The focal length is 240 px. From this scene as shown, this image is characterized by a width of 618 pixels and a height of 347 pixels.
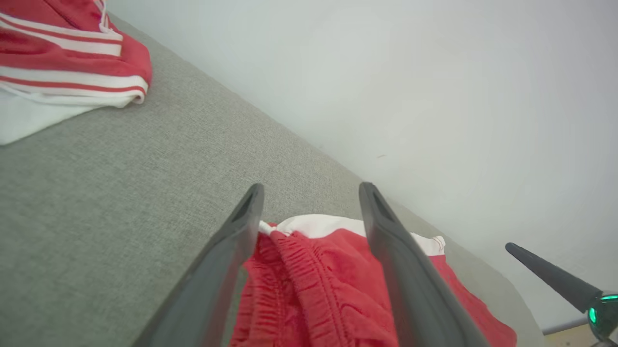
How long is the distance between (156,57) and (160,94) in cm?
7.4

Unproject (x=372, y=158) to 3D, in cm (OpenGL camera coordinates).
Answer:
(14.1, 5.9, -52.9)

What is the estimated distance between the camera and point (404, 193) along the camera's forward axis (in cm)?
57.6

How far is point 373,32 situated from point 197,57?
1.061 feet

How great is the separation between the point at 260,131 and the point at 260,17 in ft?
0.792

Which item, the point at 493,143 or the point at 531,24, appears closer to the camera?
the point at 531,24

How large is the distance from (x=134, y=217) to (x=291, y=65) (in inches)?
15.19

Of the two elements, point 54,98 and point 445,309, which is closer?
point 445,309

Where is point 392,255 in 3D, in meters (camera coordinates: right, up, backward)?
(0.026, -0.023, -0.076)

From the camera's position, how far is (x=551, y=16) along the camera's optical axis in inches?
13.80

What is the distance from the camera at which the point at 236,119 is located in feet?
0.903

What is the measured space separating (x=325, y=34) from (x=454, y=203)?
0.489 metres

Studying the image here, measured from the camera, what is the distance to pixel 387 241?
80 millimetres

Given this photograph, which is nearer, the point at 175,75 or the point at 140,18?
the point at 175,75

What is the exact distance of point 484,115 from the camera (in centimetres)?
45.6

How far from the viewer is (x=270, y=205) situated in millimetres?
218

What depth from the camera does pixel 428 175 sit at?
1.780 ft

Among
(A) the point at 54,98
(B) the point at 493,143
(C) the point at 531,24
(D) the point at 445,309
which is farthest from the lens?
(B) the point at 493,143

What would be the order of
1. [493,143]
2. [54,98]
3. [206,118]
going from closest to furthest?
[54,98]
[206,118]
[493,143]

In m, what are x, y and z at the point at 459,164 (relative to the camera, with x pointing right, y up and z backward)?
(0.333, 0.045, -0.520)

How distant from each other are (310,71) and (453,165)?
373 mm

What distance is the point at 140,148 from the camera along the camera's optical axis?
172 mm

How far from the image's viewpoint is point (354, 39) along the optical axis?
401 mm
